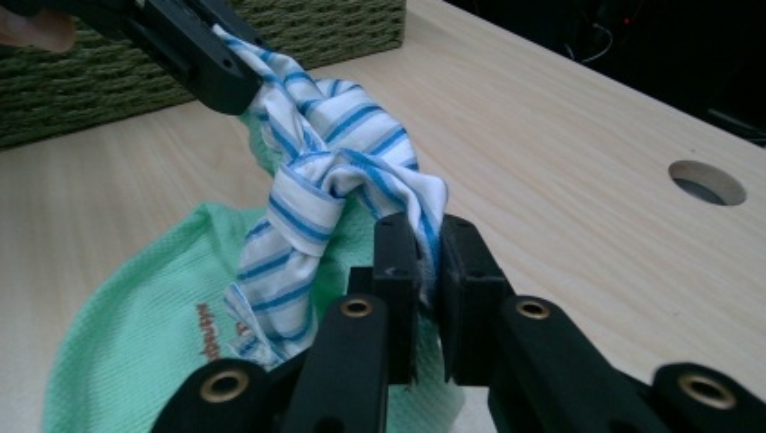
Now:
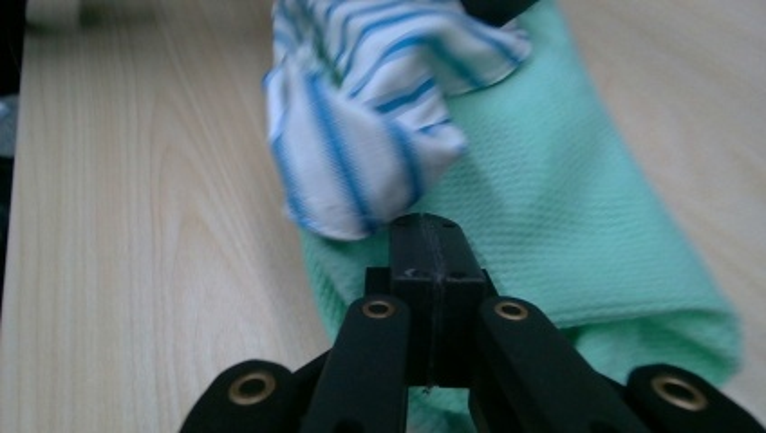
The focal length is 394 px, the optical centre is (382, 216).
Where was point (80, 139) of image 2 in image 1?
out of view
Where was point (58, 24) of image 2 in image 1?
out of view
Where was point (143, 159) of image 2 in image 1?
out of view
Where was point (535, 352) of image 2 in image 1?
on the gripper
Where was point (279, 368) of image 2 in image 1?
on the gripper
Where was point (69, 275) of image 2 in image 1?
out of view
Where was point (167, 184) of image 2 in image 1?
out of view
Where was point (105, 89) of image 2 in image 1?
out of view
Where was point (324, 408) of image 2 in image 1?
on the gripper
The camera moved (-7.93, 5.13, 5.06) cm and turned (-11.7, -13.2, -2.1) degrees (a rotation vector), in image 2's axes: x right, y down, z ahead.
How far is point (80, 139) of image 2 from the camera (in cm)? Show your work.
Same point in image 1: out of view, so can't triangulate
Estimated depth ≈ 18.1 cm
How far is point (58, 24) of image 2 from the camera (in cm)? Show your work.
Same point in image 1: out of view, so can't triangulate
Estimated depth ≈ 24.6 cm
